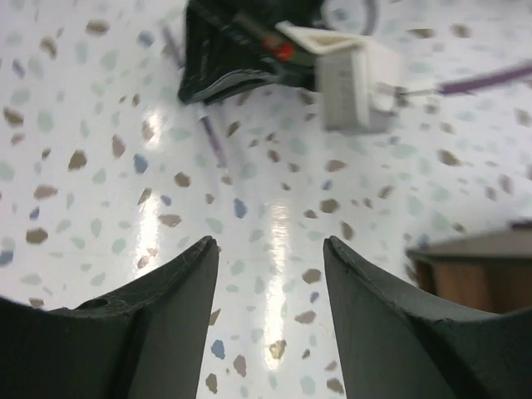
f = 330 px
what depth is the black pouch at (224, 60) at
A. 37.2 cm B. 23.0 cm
B

